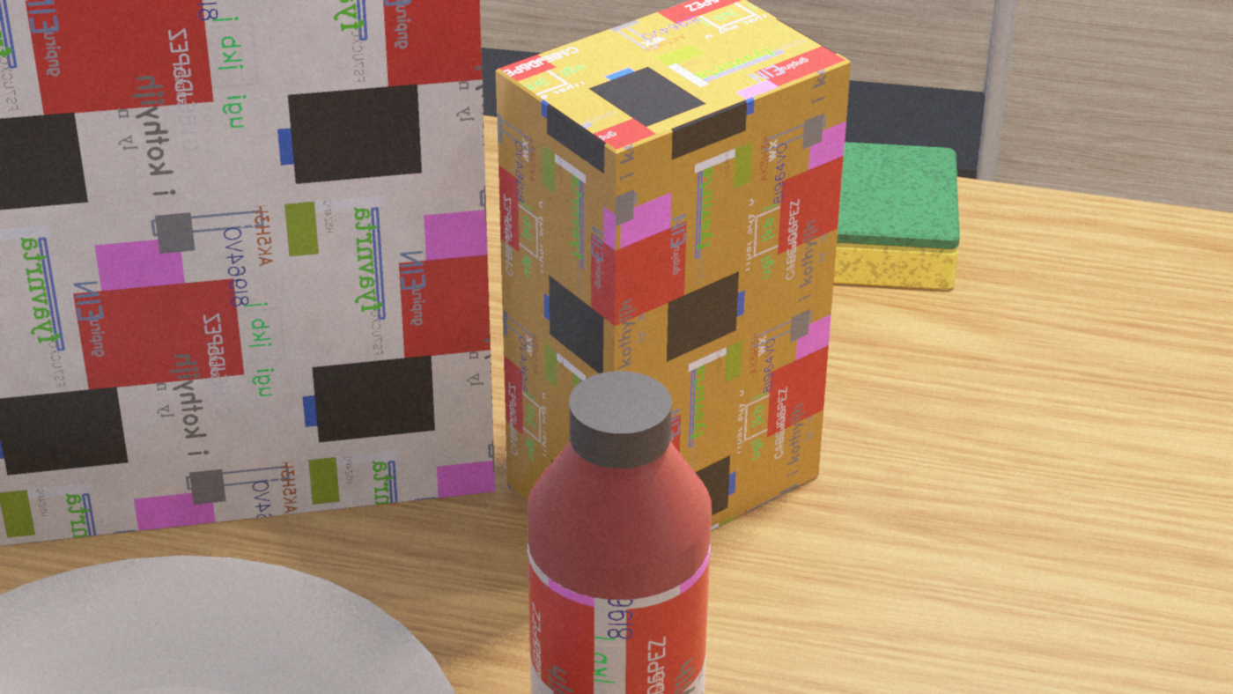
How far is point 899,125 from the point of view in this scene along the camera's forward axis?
2607 mm

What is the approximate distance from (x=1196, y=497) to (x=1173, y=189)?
1763mm

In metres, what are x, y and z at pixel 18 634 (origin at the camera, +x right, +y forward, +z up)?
(-0.196, 0.743, -0.094)

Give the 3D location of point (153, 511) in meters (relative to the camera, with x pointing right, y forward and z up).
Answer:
(-0.165, 0.807, -0.058)

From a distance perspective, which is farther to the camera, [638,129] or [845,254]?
[845,254]

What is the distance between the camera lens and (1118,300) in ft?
3.06

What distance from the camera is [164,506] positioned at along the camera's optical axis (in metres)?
0.81

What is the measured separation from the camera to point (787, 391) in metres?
0.80

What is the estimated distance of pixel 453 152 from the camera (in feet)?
2.44

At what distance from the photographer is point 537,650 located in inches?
27.69

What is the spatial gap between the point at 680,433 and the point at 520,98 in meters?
0.13

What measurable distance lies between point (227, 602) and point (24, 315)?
0.12 metres

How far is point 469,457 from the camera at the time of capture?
2.684ft

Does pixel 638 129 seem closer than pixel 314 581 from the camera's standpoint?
Yes

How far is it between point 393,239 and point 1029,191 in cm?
35.5

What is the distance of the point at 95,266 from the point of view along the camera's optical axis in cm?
74.3

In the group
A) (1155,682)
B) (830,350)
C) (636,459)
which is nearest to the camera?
(636,459)
